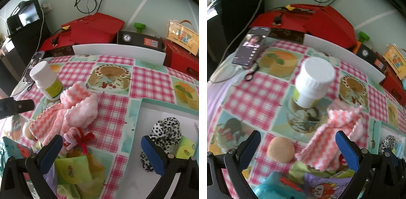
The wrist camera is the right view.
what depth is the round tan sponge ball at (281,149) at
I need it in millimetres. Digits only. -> 142
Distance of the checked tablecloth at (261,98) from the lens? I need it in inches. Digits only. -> 7.6
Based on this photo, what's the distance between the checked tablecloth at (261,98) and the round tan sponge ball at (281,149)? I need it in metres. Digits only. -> 0.119
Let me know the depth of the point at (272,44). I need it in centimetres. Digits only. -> 28.1
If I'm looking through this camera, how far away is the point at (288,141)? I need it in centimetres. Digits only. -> 15.6
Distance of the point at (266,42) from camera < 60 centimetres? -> Yes
